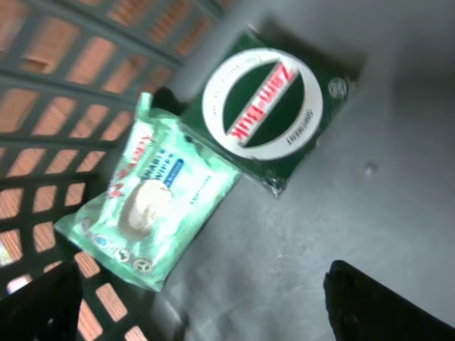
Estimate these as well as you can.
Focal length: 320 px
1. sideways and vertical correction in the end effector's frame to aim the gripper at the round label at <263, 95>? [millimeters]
Shift 32 mm right and 36 mm up.
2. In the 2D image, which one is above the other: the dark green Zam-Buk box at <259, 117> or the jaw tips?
In the 2D image, the dark green Zam-Buk box at <259, 117> is above the jaw tips.
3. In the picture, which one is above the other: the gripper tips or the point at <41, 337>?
In the picture, the gripper tips are above the point at <41, 337>.
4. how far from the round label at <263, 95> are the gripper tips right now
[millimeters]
The round label at <263, 95> is 97 mm away.
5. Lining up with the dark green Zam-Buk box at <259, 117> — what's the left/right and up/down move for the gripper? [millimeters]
30 mm right and 27 mm up, roughly.
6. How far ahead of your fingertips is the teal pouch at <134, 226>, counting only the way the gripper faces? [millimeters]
88 mm or so.
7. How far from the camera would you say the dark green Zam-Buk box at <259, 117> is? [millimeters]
About 154 mm from the camera.
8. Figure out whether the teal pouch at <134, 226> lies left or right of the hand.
Hmm, left.
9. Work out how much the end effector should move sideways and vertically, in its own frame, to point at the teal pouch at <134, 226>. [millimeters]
Move 40 mm left and 46 mm down.
